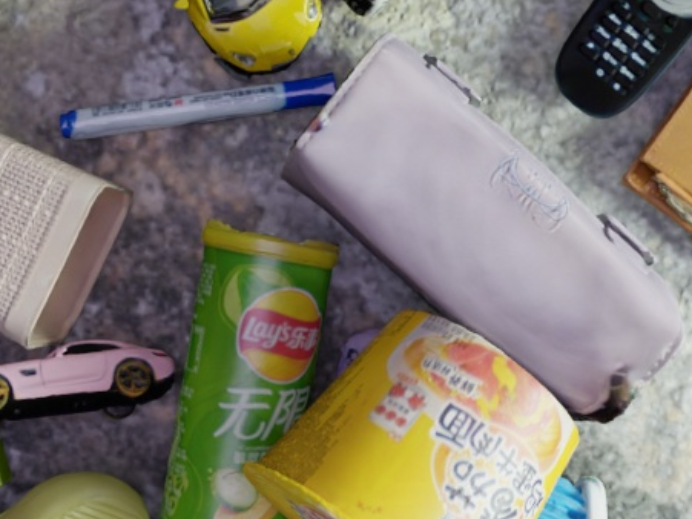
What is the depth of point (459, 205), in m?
0.64
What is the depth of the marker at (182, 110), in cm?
73.9
